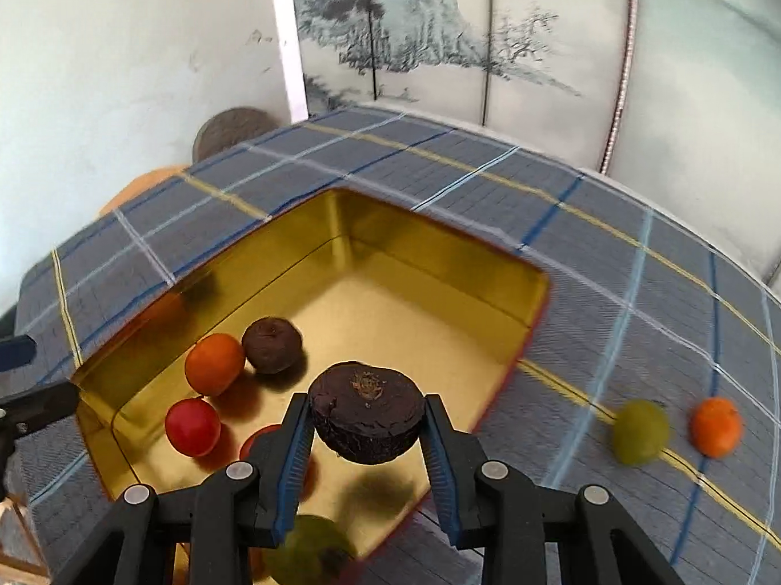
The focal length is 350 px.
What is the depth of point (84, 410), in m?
0.144
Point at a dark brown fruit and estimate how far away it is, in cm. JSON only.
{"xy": [365, 417], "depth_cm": 10.1}
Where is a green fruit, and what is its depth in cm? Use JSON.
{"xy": [641, 430], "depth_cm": 13.1}
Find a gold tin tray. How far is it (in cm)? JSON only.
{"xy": [395, 281], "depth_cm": 25.0}
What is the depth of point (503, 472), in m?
0.074
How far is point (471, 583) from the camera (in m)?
0.119
